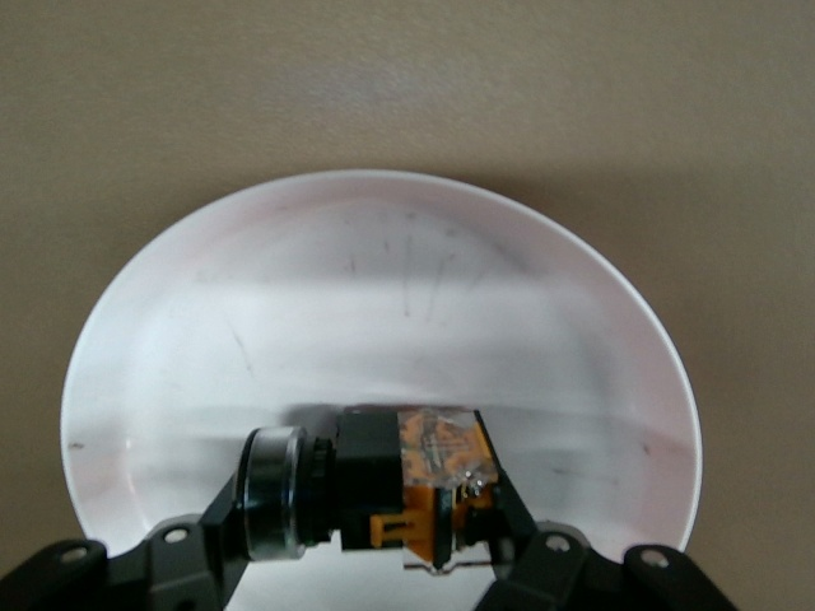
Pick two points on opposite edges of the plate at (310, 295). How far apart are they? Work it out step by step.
True size ≈ 16.7 cm
Opposite edges: (71, 360), (682, 366)
Apparent size = √((682 - 71)² + (366 - 360)²) = 611 px
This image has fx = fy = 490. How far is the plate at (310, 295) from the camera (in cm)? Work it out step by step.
Distance = focal length × true size / apparent size = 490 × 16.7 / 611 = 13.4 cm
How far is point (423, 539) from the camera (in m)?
0.123
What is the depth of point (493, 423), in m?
0.154
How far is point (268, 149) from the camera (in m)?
0.135
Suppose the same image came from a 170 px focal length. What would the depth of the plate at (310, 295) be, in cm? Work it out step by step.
Distance = focal length × true size / apparent size = 170 × 16.7 / 611 = 4.6 cm
